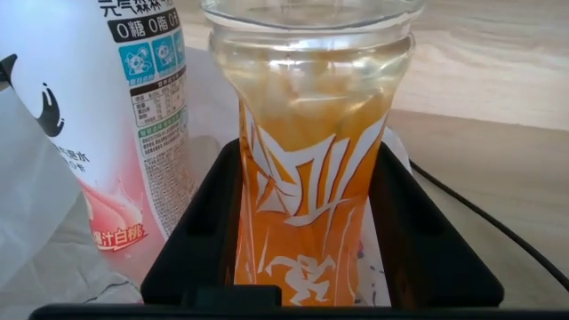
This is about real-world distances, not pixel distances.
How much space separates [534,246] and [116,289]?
0.294m

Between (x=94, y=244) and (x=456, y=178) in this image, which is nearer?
(x=94, y=244)

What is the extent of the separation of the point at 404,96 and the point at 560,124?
19.0 cm

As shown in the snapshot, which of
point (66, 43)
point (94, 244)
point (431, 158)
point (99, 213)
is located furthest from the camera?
point (431, 158)

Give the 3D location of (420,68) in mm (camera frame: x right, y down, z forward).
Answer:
(168, -112, 351)

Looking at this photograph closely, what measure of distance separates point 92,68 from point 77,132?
0.028 metres

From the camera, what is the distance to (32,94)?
10.4 cm

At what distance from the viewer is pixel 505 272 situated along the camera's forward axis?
199 mm

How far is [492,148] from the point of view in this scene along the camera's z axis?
0.317m

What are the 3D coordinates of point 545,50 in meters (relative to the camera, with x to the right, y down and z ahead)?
(0.286, -0.121, 0.311)

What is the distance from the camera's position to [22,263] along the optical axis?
0.168 meters

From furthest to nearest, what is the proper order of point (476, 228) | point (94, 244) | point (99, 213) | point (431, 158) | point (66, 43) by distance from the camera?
point (431, 158), point (476, 228), point (94, 244), point (99, 213), point (66, 43)

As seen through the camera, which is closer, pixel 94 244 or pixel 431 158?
pixel 94 244

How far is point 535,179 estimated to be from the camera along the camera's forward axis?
279mm

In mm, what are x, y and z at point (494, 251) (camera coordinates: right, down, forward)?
(157, 66, 212)

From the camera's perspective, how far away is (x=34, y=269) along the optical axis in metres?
0.169

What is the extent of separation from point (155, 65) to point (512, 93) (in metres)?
0.403

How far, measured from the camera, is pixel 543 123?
35.6cm

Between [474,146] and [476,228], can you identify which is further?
[474,146]

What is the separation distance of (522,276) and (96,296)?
274mm

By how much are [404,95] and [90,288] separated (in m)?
0.375

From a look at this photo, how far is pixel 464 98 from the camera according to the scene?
1.176 ft

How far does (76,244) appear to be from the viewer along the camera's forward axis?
179mm
